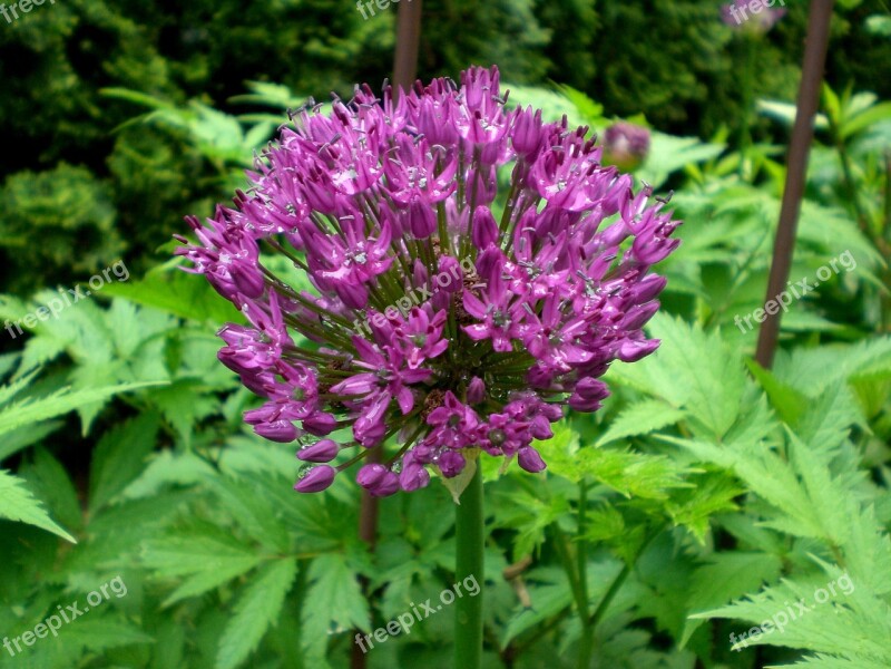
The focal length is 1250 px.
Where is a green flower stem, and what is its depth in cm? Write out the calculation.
Pixel: (746, 102)
Endpoints: (744, 178), (750, 36)
Size in the image = sqrt((750 - 744)^2 + (178 - 36)^2) = 142 px
True size ≈ 9.0 cm
Distance = focal length * true size / size in the image = 1250 * 9.0 / 142 = 79.2 cm
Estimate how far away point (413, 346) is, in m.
0.412
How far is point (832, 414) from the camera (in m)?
0.511
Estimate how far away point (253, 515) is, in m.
0.542
